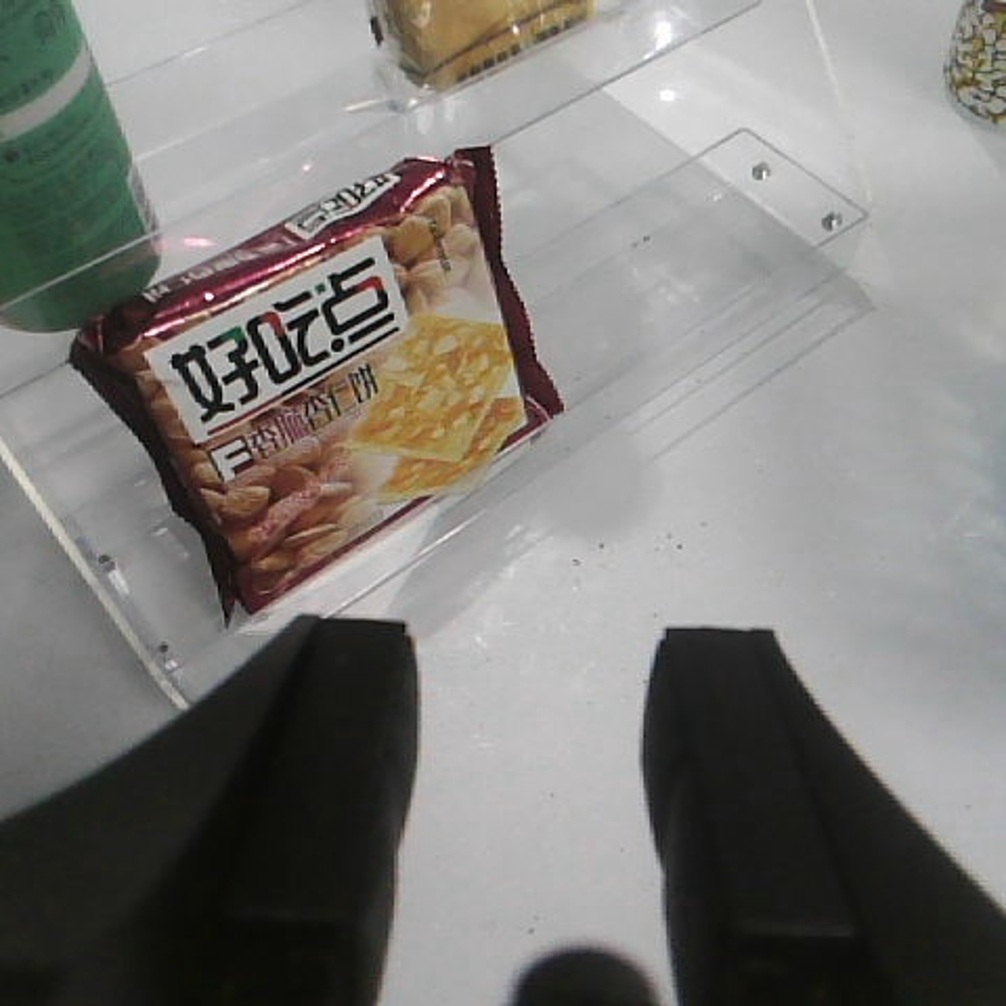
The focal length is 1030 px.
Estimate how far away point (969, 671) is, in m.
0.371
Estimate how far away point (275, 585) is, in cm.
35.9
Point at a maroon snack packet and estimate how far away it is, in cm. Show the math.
Position in the image: (338, 372)
Endpoints: (159, 475), (506, 271)
Apparent size = sqrt((506 - 159)**2 + (475 - 271)**2) = 403 px
True size ~ 13.5 cm
Distance = focal length * true size / apparent size = 1030 * 13.5 / 403 = 34.5 cm
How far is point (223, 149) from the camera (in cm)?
52.8
